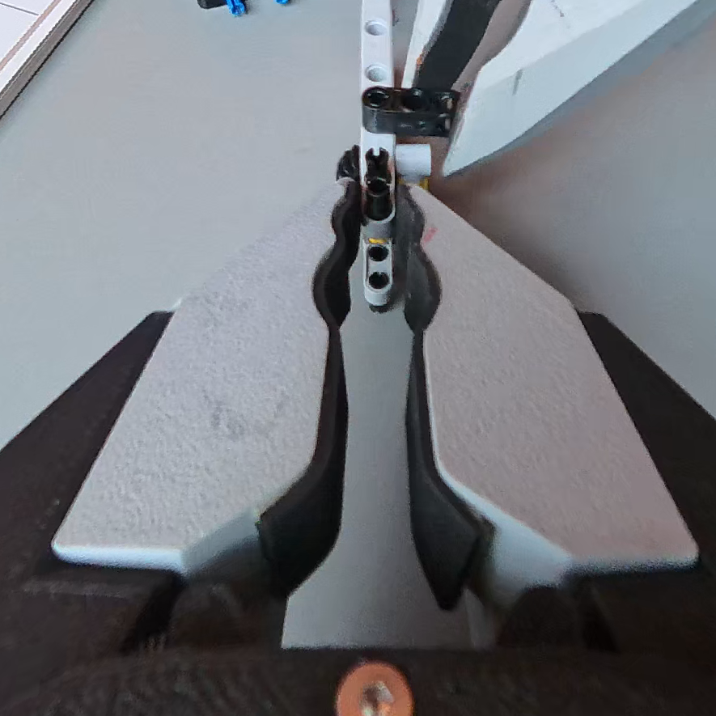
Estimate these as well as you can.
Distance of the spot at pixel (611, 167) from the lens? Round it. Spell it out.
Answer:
twenty centimetres
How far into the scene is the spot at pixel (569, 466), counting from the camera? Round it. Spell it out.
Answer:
eight centimetres
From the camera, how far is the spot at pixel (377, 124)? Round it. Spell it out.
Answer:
fourteen centimetres
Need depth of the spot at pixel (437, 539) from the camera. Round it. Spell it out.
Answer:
eight centimetres
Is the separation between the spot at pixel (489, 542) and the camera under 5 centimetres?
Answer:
no
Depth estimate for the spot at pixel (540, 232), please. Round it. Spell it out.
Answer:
nineteen centimetres
